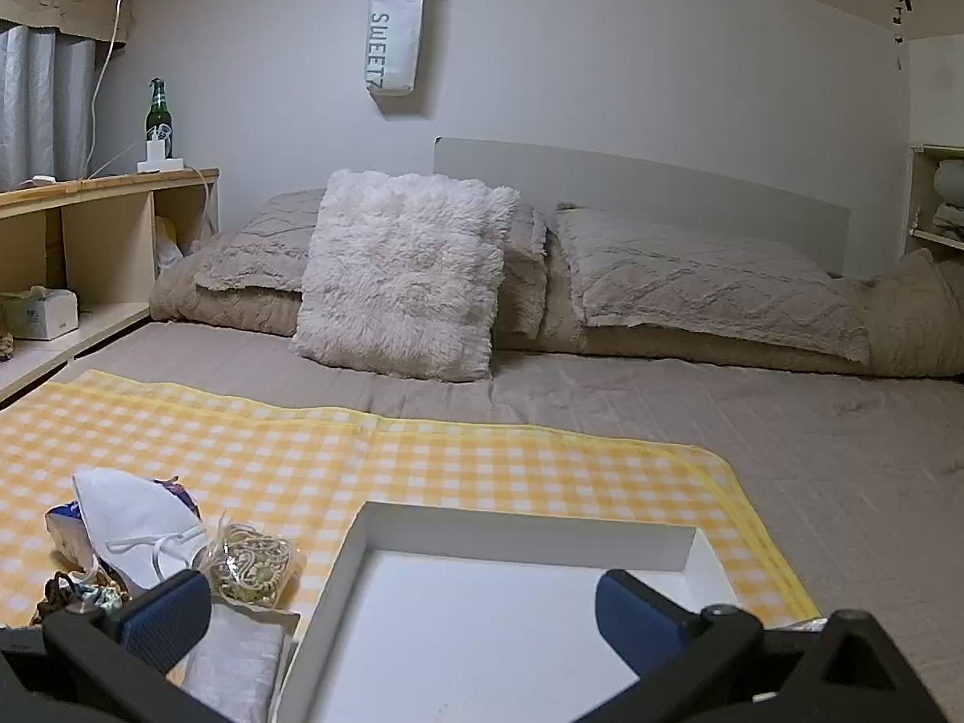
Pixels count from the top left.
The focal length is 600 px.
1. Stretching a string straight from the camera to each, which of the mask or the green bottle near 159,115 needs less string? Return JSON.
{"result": "the mask"}
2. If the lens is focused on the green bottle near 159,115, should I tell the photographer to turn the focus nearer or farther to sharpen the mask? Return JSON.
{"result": "nearer"}
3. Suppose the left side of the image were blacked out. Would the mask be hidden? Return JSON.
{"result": "yes"}
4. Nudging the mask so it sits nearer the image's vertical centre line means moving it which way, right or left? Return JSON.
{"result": "right"}
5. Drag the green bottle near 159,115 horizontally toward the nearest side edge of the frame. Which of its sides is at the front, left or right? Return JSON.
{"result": "left"}
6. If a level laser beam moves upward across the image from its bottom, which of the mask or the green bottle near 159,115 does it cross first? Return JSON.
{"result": "the mask"}
